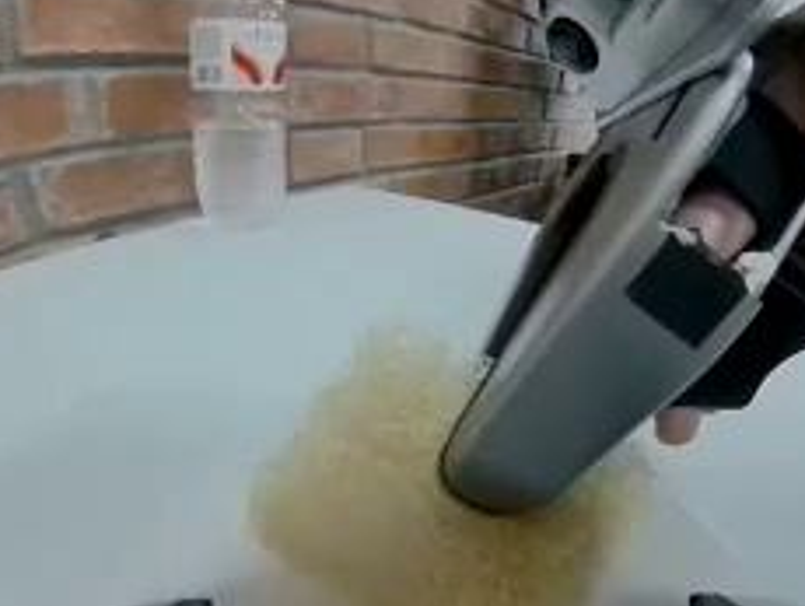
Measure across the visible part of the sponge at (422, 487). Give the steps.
Real size ≈ 9.2 cm
Edge pixels: (305, 421), (597, 587)
Size in the image = √((597 - 305)² + (587 - 421)²) = 336 px
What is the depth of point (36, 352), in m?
0.211
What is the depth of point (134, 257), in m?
0.328
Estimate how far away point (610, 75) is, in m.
0.138
